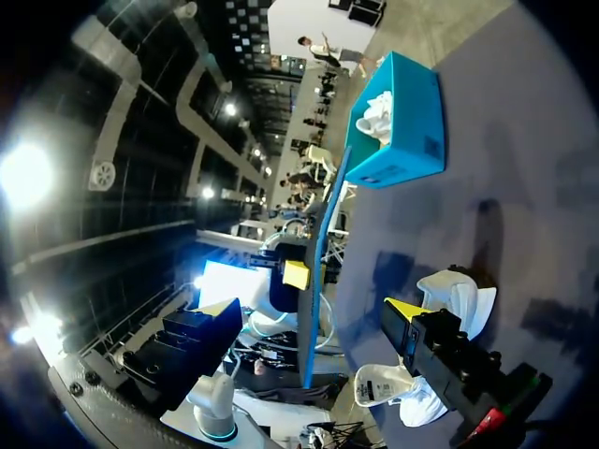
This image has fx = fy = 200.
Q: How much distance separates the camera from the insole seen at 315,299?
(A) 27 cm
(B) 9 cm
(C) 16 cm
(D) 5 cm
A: C
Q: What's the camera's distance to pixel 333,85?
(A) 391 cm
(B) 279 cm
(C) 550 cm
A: C
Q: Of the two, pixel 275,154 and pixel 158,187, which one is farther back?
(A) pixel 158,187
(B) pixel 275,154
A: B
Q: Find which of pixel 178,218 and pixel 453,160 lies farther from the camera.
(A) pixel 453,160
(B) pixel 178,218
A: B
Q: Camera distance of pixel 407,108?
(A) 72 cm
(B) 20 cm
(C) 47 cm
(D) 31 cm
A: D
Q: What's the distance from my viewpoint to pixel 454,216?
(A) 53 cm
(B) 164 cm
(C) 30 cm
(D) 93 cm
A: C
